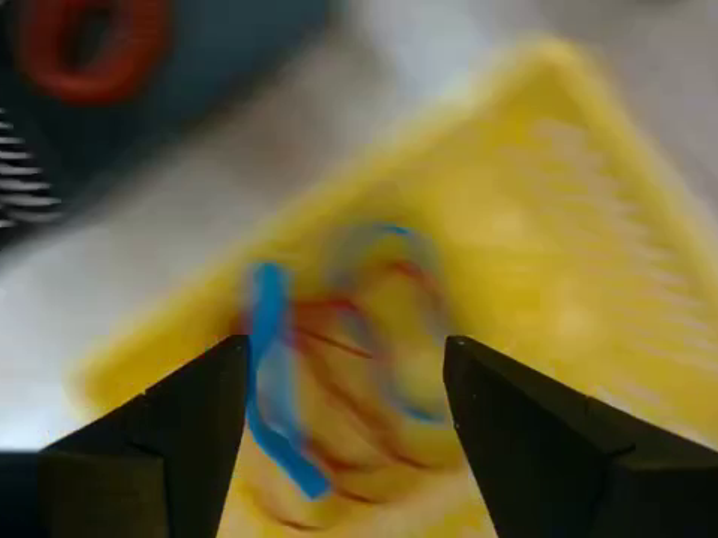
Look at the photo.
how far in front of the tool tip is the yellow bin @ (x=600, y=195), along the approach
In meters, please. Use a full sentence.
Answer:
Looking down the gripper's axis, the fingertips are behind the yellow bin @ (x=600, y=195) by 0.058 m.
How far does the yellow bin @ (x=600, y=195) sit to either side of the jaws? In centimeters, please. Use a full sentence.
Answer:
The arm's lateral step to align the jaws with the yellow bin @ (x=600, y=195) is 8.6 cm right.
